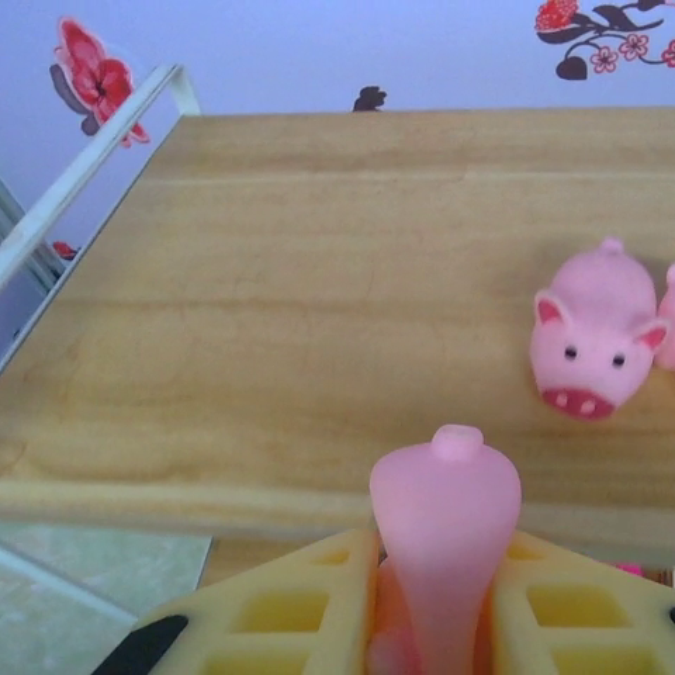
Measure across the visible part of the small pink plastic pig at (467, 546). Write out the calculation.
Physical size ≈ 1.8 cm
Edge pixels: (392, 569), (514, 532)
Apparent size = √((514 − 392)² + (569 − 532)²) = 127 px
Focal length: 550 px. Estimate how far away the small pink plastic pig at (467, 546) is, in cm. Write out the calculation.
Depth = focal length × physical size / apparent size = 550 × 1.8 / 127 = 7.8 cm
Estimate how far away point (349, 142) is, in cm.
24.1
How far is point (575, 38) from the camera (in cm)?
42.0
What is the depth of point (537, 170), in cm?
21.8
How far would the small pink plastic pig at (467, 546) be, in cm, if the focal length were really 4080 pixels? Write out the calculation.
Depth = focal length × physical size / apparent size = 4080 × 1.8 / 127 = 57.8 cm
